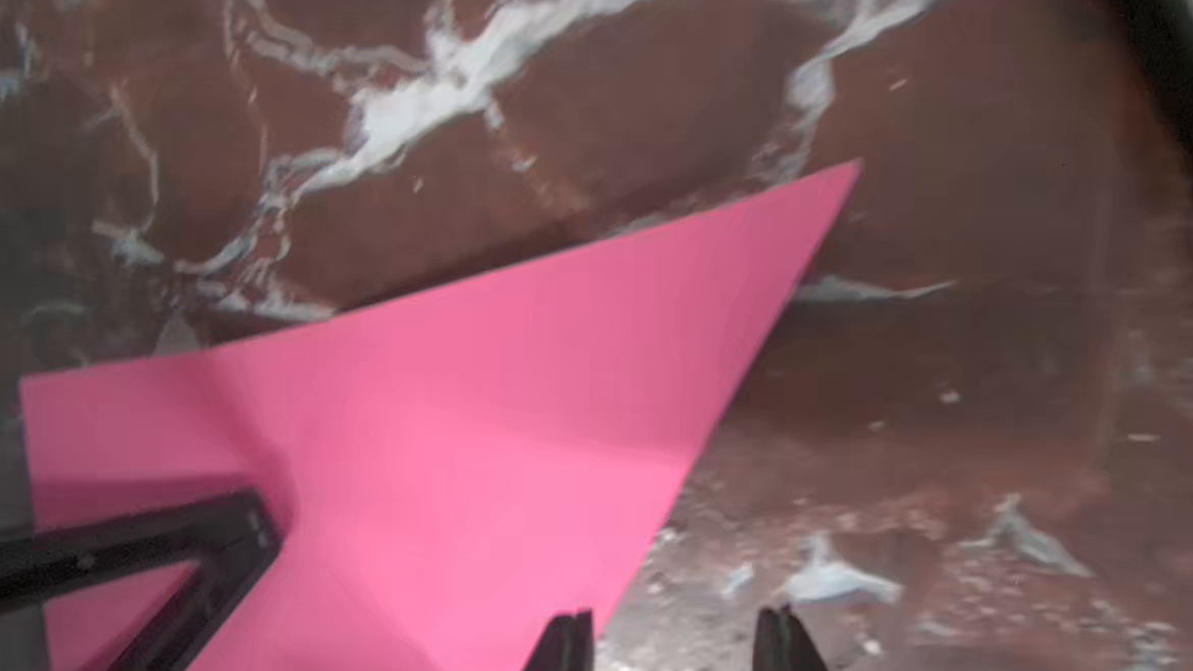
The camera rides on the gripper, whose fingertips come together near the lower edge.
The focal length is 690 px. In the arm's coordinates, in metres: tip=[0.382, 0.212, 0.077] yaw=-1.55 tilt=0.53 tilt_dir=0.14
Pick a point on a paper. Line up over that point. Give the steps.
Paper: pixel (472, 433)
Where the gripper would land: (690, 511)
Offset right in the picture: about -0.051 m
Offset up in the picture: about 0.016 m
Picture right, in the arm's axes = (cos(yaw), sin(yaw)) = (cos(-1.55), sin(-1.55)) = (0.021, -1.000)
Picture up, in the arm's axes = (-sin(yaw), cos(yaw)) = (1.000, 0.021)
Move = offset right * picture right + offset up * picture up = -0.051 * (0.021, -1.000) + 0.016 * (1.000, 0.021) = (0.015, 0.051) m
Goal = tip + move = (0.382, 0.212) + (0.015, 0.051) = (0.397, 0.263) m
Distance to move = sqrt(0.015^2 + 0.051^2) = 0.053 m
Lined up before the move (within 0.02 m)? 0.053 >= 0.02, so no
